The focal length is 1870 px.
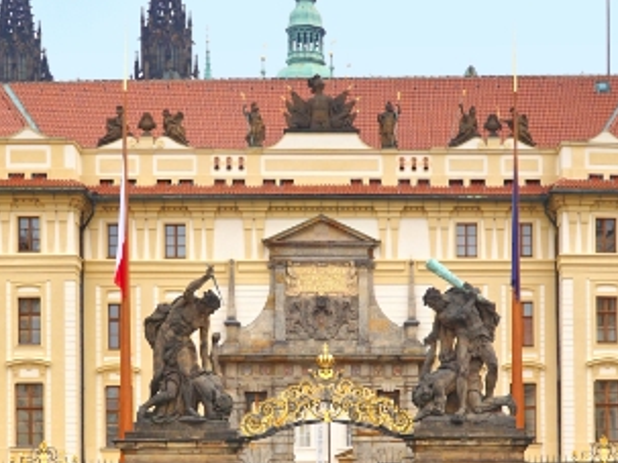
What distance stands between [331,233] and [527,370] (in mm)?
7030

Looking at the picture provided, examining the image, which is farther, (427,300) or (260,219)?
(260,219)

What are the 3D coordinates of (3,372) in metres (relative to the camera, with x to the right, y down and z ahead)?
(-8.89, 4.08, 53.89)

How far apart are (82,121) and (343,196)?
10138 mm

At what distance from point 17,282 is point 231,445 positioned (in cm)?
2562

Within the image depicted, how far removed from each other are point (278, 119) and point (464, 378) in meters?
30.6

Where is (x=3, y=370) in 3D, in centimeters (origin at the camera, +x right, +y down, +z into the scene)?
(-889, 402, 5386)

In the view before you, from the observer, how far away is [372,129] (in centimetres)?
5973

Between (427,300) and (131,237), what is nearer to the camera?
(427,300)

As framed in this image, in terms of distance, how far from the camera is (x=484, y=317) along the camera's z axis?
3094cm

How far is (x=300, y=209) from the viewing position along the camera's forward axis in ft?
182

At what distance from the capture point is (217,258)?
5519cm

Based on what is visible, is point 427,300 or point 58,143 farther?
point 58,143

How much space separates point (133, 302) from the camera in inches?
2171

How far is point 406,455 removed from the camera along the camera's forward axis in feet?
173

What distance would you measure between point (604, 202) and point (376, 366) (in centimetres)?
814

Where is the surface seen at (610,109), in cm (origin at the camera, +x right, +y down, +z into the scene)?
(964, -389, 6116)

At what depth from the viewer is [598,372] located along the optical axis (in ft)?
181

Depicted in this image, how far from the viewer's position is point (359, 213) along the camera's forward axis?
55.7 metres

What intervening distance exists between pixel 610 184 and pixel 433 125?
726cm

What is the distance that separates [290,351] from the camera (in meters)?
54.1
